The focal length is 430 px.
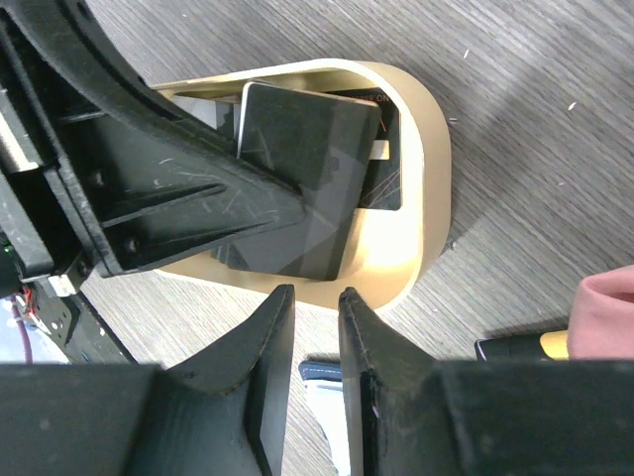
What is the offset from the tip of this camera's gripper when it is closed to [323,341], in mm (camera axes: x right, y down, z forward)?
(5, 41, 104)

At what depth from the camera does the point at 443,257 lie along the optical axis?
0.195 meters

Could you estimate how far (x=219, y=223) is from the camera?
0.604 feet

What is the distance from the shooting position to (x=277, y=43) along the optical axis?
8.21 inches

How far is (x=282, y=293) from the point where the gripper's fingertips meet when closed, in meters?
0.019

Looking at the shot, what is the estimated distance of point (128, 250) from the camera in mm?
175

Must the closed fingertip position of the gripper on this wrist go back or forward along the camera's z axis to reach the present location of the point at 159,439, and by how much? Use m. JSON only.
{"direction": "back", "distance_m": 0.112}

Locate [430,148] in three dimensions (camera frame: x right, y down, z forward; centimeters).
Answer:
(4.0, -3.2, 15.1)

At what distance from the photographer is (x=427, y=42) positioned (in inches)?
6.71

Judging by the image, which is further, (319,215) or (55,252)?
(319,215)

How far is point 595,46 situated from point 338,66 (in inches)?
3.39

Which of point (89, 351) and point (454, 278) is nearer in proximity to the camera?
point (454, 278)

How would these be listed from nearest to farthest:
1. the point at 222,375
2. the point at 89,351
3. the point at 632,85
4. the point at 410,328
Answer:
the point at 222,375
the point at 632,85
the point at 410,328
the point at 89,351

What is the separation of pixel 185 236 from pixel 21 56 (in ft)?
0.274

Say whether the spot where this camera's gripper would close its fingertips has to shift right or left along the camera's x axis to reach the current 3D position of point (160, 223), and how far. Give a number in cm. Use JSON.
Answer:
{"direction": "left", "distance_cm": 6.4}

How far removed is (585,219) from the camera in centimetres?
15.8

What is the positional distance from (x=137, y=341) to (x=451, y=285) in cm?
29.9

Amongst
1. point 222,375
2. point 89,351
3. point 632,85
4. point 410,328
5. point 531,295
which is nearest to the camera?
point 222,375

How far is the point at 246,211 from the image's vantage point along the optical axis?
0.600 ft

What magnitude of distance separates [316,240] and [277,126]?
55 mm

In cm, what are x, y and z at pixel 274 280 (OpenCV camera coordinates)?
(-2.1, 2.1, 21.5)

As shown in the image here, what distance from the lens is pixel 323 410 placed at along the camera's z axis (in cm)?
25.9

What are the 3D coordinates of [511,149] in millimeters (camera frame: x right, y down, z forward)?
(76, -34, 165)

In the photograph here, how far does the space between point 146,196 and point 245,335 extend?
0.100 m

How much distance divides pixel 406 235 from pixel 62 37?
0.150 meters

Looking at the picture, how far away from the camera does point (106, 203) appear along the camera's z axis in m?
0.167

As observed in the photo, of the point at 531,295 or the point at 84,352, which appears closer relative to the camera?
the point at 531,295
